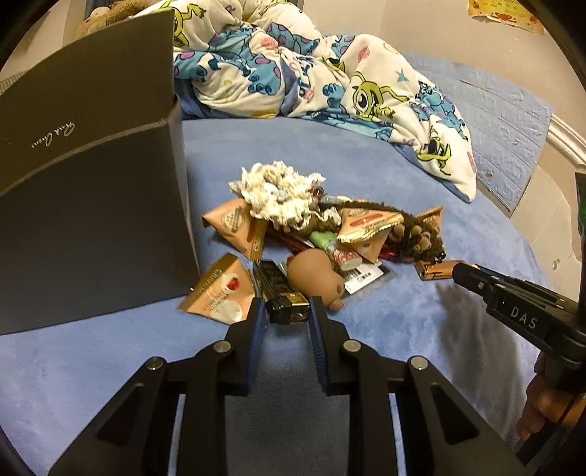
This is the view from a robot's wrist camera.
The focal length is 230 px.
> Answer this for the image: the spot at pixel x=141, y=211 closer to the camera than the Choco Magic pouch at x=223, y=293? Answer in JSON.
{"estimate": true}
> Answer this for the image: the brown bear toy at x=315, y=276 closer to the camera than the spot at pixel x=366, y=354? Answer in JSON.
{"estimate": false}
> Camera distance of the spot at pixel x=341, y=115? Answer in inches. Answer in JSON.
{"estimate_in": 22}
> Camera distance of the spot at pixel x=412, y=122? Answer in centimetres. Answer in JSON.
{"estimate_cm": 45}
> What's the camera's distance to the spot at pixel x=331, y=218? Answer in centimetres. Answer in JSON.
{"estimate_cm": 19}
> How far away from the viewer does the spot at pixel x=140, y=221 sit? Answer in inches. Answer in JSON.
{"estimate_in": 4}
